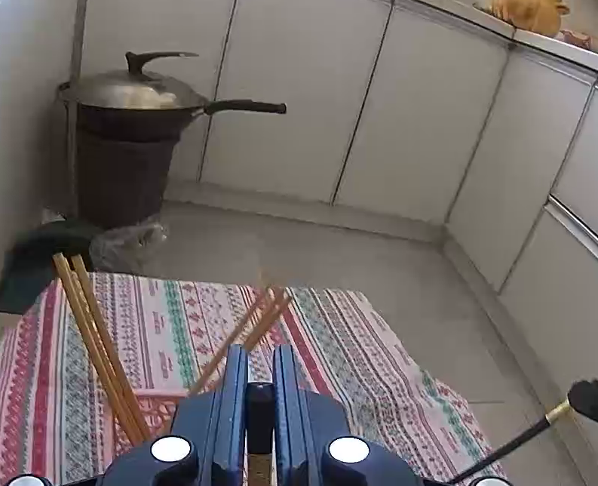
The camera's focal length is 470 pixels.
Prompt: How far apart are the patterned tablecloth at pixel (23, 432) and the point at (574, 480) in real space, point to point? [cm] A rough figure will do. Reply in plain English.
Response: 103 cm

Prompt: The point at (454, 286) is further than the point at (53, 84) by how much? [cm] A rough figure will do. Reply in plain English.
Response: Estimated 41 cm.

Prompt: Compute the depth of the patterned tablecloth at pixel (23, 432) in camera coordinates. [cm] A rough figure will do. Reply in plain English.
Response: It's about 36 cm away.

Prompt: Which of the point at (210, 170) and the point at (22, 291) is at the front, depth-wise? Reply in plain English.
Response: The point at (22, 291) is nearer the lens.

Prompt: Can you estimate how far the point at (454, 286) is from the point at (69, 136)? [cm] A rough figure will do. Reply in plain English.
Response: About 114 cm apart.

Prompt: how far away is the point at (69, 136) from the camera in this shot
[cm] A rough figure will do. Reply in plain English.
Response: Approximately 91 cm.

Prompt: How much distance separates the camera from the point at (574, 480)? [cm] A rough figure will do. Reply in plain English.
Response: Close to 79 cm.

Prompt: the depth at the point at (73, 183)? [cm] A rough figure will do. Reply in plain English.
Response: Roughly 104 cm.

